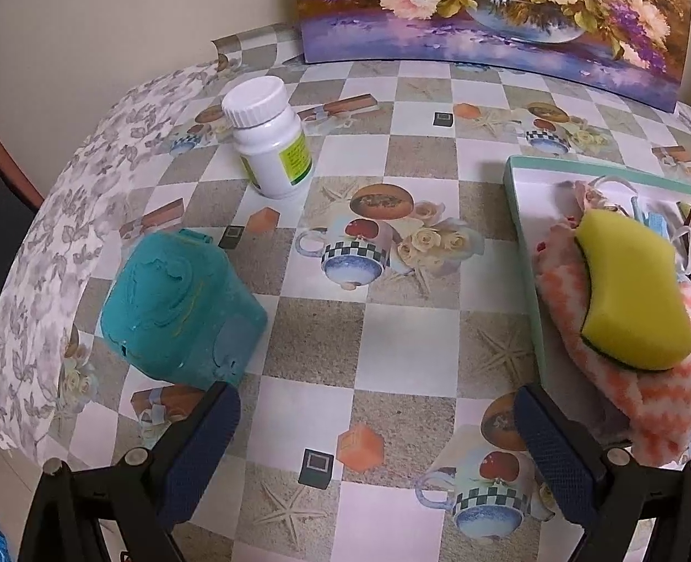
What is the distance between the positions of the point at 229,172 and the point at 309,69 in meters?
0.214

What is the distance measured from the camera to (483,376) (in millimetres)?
199

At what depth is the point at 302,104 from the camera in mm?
367

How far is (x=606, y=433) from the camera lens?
14.6 cm

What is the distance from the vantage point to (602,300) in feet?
0.423

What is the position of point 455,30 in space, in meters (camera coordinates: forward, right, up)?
(0.338, 0.136, 0.333)

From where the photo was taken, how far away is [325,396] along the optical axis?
0.211 metres

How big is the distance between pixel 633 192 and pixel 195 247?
37.7 cm

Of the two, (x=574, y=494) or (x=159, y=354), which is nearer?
(x=574, y=494)

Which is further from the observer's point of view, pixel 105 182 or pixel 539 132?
pixel 105 182

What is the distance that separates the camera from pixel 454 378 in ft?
0.665

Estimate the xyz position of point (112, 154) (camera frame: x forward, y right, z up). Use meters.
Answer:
(0.422, -0.378, 0.202)

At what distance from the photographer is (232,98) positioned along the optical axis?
220mm

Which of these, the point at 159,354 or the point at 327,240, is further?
the point at 327,240

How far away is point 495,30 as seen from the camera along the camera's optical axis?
32.2 cm

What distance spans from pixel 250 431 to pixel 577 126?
0.438 meters

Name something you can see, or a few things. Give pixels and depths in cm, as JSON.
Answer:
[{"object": "teal sponge", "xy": [178, 308], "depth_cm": 15.9}]

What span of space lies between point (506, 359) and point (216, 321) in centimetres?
18.0
